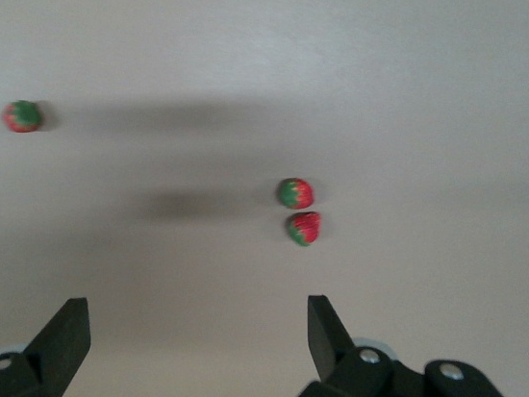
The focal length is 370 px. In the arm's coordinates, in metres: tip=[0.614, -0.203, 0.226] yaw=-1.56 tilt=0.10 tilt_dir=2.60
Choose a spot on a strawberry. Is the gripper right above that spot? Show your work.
Strawberry: at (303, 224)
Going straight down, the gripper lands at: (222, 179)
Error right in the image ≈ 0.083 m
Error up in the image ≈ -0.044 m
Image right, in the arm's axes = (cos(yaw), sin(yaw)) = (cos(-1.56), sin(-1.56)) = (0.011, -1.000)
Image up, in the arm's axes = (-sin(yaw), cos(yaw)) = (1.000, 0.011)
Move = error right × image right + error up × image up = 0.083 × (0.011, -1.000) + (-0.044) × (1.000, 0.011) = (-0.043, -0.083) m
Goal = tip + move = (0.614, -0.203) + (-0.043, -0.083) = (0.571, -0.286) m
Length of the move = √((-0.043)² + (-0.083)²) = 0.093 m
Lined up (within 0.02 m)? 0.093 ≥ 0.02, so no
